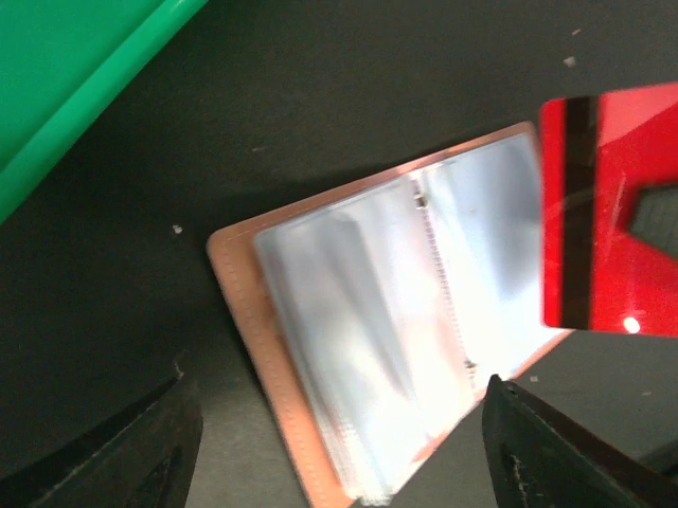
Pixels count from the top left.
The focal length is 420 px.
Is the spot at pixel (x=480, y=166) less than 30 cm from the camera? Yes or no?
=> Yes
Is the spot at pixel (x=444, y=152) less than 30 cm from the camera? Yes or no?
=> Yes
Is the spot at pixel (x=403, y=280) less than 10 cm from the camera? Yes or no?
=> No
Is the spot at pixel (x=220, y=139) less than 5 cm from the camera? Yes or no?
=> No
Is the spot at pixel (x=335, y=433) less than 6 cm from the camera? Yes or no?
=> No
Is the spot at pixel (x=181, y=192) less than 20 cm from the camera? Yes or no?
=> Yes
